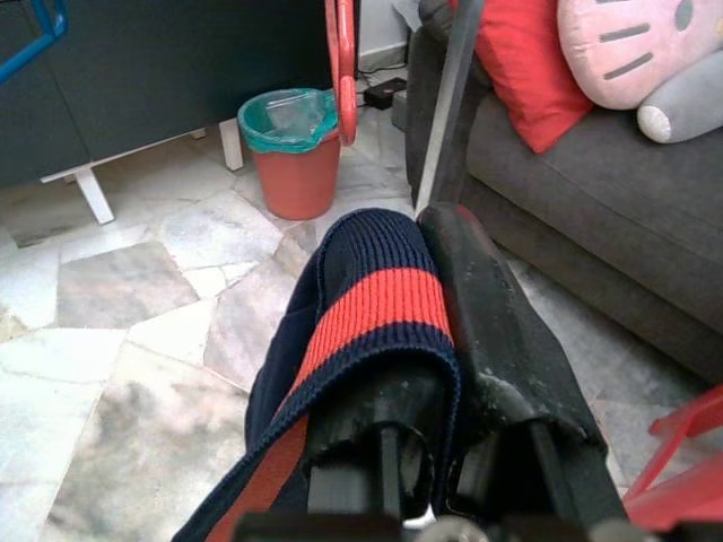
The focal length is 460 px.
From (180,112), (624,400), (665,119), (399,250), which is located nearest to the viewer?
(399,250)

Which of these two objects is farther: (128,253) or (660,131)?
(128,253)

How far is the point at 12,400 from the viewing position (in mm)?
827

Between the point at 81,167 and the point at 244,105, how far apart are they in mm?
385

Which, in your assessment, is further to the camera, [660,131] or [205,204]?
[205,204]

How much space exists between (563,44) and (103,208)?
1.06 meters

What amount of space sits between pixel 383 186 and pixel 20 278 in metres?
0.92

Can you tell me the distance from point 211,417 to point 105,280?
17.30 inches

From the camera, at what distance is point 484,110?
907 millimetres

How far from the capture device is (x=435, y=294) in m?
0.07

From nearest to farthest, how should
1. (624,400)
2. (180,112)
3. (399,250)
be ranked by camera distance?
(399,250) → (624,400) → (180,112)

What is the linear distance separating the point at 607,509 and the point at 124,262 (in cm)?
115.9

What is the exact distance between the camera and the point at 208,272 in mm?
1060

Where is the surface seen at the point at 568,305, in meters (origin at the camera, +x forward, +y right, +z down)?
(1.045, 0.476, 0.090)

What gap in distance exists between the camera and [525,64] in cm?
77.4

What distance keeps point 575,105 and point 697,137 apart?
192 millimetres

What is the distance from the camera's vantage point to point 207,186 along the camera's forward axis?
127.7 cm

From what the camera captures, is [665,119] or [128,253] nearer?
[665,119]

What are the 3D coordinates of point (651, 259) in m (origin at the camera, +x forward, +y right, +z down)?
(0.775, 0.494, -0.012)

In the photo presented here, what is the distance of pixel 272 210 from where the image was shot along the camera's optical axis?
119.6cm

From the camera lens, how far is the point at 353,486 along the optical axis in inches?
2.70

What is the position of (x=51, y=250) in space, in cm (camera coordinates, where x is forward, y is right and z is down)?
(108.1, -73.8, -3.9)

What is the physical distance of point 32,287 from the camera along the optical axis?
100.3cm
